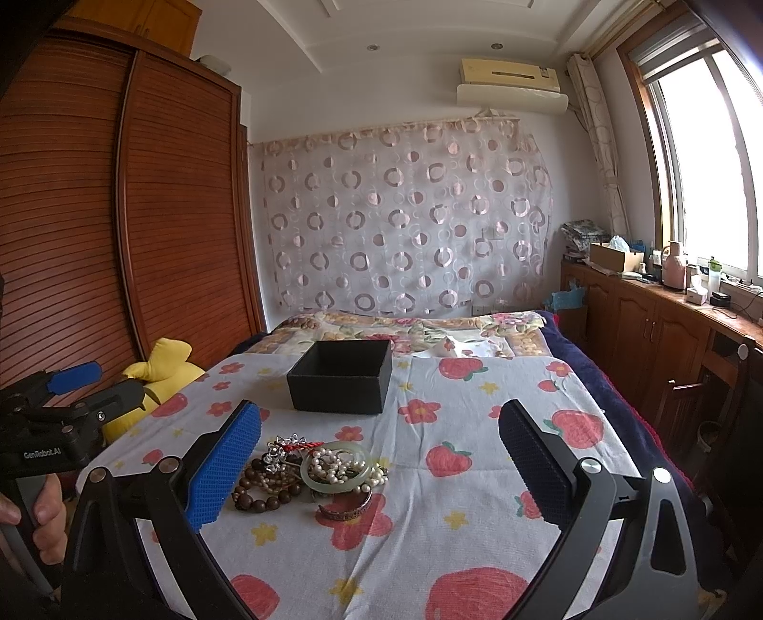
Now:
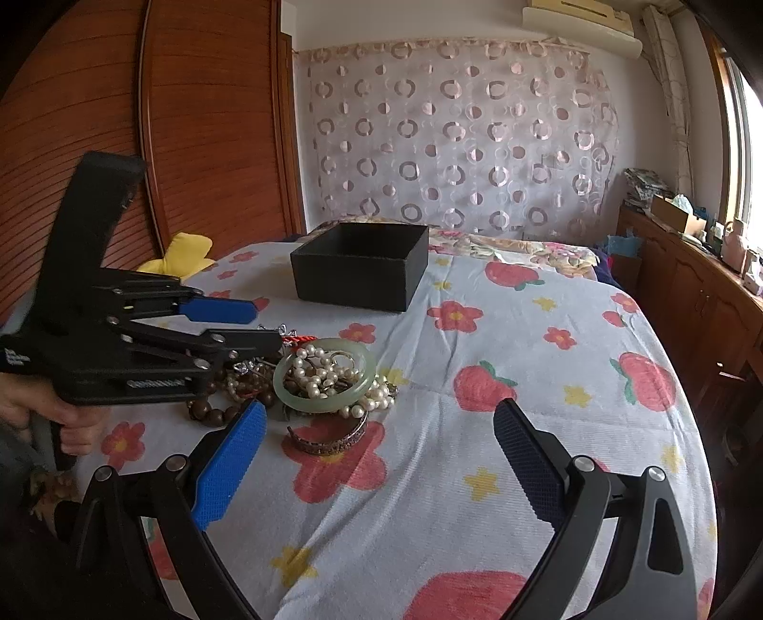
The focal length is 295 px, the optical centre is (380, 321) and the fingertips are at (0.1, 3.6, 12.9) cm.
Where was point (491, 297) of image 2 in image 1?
[445, 391]
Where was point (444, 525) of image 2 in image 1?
[437, 547]
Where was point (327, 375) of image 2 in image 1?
[339, 467]
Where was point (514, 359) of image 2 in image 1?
[467, 436]
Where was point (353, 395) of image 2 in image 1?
[361, 478]
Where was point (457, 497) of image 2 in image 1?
[441, 530]
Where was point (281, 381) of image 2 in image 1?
[307, 475]
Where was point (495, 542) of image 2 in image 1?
[472, 551]
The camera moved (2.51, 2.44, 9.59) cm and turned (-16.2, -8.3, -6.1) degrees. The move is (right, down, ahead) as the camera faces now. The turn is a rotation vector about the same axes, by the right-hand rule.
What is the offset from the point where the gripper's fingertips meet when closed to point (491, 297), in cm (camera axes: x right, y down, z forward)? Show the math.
Match in image 1: (445, 391)
Lens distortion: too large to triangulate
Depth by eye ≈ 31.3 cm
Right of the camera ≈ 12.4 cm
Down from the camera ≈ -2.7 cm
From the fingertips = (right, down, depth) - fingertips = (12.4, -2.7, 31.3) - (0.1, 3.6, 12.9) = (12.3, -6.3, 18.4) cm
Is that point where the fingertips would close? no
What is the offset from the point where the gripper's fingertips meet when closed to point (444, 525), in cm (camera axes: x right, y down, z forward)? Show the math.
Match in image 1: (437, 547)
Lens distortion: too large to triangulate
Depth by eye ≈ 12.4 cm
Right of the camera ≈ 3.4 cm
Down from the camera ≈ 10.7 cm
From the fingertips = (right, down, depth) - fingertips = (3.4, 10.7, 12.4) - (0.1, 3.6, 12.9) = (3.3, 7.1, -0.5) cm
Is that point where the fingertips would close? no
